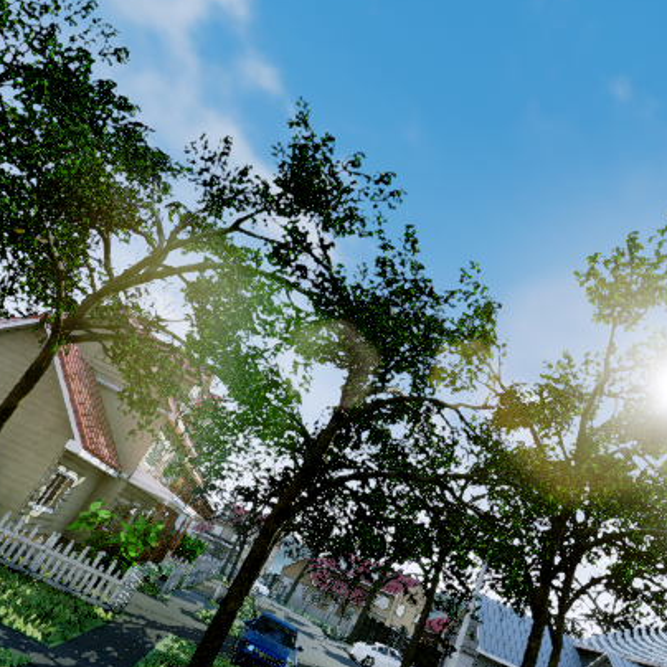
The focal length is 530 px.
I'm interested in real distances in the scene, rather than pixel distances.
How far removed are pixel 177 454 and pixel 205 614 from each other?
936cm

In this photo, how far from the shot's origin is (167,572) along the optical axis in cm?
2705

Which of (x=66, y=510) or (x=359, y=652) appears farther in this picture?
(x=359, y=652)

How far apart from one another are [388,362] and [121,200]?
10.5 meters

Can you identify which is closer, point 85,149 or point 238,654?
point 85,149

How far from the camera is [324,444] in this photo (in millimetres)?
12611

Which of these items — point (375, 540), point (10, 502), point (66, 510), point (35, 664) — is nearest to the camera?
point (35, 664)

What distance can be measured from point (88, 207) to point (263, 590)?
57143 mm

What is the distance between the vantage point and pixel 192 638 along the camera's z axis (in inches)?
608

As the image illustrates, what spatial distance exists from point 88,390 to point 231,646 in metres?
10.9

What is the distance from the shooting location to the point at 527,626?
3284 centimetres

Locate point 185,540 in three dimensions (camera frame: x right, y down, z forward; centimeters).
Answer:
(-1046, 1539, 3960)

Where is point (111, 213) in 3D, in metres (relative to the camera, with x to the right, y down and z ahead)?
(-6.59, -3.54, 17.70)

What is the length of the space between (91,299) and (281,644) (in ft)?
38.0

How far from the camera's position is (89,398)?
21.5 metres

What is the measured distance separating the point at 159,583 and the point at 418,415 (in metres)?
15.1

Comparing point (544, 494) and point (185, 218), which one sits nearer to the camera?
point (544, 494)

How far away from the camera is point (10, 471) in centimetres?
1776

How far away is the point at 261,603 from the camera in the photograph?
4698cm

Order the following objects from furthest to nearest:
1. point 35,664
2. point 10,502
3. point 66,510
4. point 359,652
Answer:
point 359,652, point 66,510, point 10,502, point 35,664

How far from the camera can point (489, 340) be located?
1848cm

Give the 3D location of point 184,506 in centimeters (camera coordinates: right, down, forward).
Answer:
(-676, 822, 2546)

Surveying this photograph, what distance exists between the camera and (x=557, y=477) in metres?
9.32
